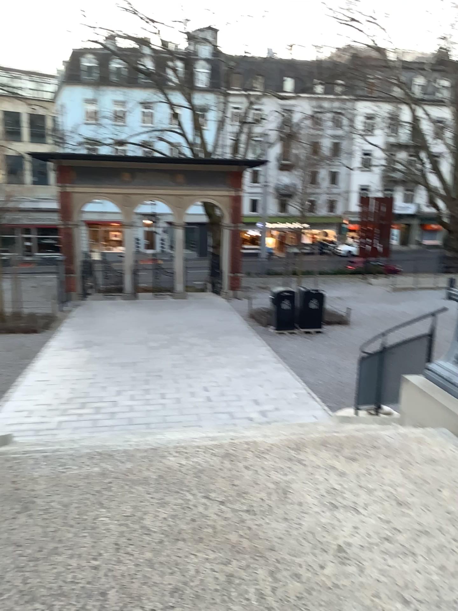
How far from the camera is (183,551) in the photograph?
2318 millimetres

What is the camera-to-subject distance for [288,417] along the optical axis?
4082 mm

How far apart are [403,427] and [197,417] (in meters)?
1.53

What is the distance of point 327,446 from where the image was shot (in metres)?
3.35

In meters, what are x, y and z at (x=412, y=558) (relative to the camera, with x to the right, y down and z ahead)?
(0.84, 1.18, 2.30)

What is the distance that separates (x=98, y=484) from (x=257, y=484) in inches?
35.5

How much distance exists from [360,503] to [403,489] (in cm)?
32

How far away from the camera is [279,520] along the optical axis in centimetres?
256

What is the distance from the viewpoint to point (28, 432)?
3547 millimetres

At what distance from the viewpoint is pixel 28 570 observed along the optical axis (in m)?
2.18

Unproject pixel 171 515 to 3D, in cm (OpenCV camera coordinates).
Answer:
(-29, 110, 258)

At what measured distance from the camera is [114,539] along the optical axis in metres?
2.38

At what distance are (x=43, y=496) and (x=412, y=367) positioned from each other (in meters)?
3.24

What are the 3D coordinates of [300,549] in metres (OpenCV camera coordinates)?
(0.34, 1.16, 2.35)

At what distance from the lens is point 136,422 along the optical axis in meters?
3.73

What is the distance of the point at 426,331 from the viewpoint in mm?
4676
